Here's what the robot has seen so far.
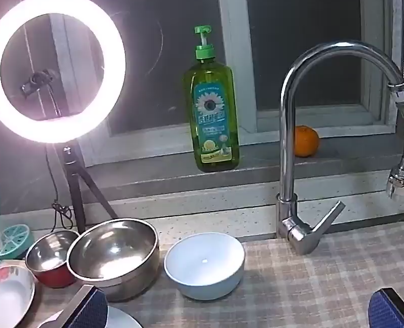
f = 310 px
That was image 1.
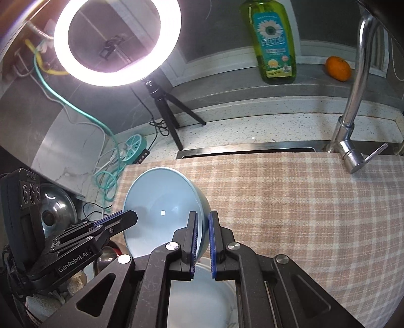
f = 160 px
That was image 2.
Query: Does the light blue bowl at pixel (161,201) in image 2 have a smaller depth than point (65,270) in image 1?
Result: Yep
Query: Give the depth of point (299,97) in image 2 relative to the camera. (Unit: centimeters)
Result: 29.6
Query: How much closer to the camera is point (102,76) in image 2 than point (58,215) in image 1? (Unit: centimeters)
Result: 44.8
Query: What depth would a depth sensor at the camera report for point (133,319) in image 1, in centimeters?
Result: 36.1
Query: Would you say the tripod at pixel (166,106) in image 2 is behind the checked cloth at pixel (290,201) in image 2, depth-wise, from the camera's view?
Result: Yep
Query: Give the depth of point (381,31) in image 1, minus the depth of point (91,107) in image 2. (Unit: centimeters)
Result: 19.9
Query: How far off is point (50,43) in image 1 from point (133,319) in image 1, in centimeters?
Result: 59.0
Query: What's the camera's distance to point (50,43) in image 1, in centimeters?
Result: 60.9
